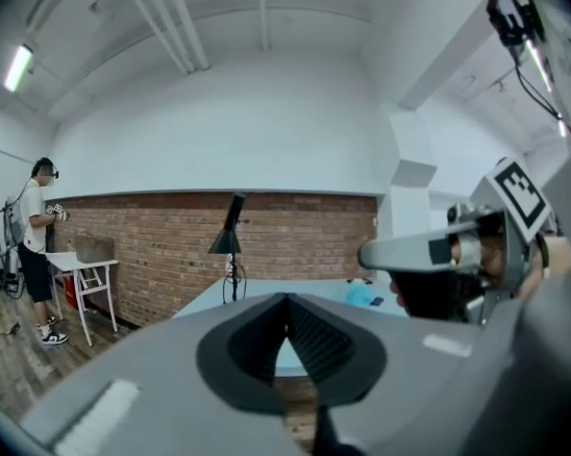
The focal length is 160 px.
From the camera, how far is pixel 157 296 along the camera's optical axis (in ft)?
3.70

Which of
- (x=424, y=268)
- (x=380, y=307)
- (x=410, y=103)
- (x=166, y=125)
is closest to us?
(x=424, y=268)

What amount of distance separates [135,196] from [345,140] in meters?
1.94

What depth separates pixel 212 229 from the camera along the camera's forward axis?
1.16m

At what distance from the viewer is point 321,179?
106.7 cm

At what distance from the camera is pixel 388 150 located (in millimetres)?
983

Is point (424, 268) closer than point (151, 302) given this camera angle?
Yes

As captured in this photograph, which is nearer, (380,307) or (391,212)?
(380,307)

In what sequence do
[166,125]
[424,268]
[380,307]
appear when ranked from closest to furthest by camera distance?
[424,268], [380,307], [166,125]

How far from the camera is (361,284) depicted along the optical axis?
2.709 ft

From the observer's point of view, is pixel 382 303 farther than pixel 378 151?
No

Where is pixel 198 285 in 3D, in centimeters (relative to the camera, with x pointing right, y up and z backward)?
(-70.4, -47.9, -114.6)

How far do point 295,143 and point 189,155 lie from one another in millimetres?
828

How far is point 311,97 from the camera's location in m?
1.08

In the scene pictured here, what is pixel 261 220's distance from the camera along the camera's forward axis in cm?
117.4

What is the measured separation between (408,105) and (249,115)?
131.6 centimetres

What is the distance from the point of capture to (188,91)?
3.398 ft

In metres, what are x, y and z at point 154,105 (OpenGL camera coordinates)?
(-1.303, 1.211, -1.017)

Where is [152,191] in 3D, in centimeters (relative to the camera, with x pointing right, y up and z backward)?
(-108.8, 29.3, -103.1)

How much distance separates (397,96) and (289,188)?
1184 millimetres

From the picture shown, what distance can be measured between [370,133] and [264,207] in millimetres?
1081

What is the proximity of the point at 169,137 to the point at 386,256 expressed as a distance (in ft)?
5.26

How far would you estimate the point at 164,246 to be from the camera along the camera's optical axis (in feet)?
3.73
